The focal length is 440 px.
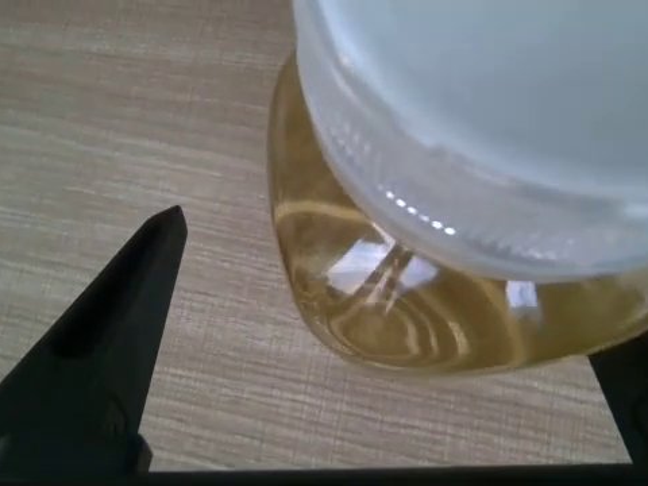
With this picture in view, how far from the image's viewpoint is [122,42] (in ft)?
0.797

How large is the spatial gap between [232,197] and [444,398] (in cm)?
13.3

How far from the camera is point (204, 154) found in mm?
221

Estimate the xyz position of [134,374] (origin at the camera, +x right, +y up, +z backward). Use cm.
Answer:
(-3.7, -2.5, -8.5)

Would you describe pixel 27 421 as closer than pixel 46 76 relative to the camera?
Yes

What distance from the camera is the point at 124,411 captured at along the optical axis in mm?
80

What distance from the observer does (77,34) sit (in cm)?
24.7

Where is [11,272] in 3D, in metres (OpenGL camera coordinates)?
(-0.154, -0.014, -0.216)

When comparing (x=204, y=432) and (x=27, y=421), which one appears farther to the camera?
(x=204, y=432)

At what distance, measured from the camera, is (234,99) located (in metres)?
0.228

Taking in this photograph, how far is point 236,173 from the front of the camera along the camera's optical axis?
21.7cm

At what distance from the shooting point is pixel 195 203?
0.707 ft

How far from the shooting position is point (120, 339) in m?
0.081

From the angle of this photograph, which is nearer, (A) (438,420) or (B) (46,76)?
(A) (438,420)

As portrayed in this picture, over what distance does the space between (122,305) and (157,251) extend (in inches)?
0.71

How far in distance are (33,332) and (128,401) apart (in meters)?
0.161

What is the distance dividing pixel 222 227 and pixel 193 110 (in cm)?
6.7

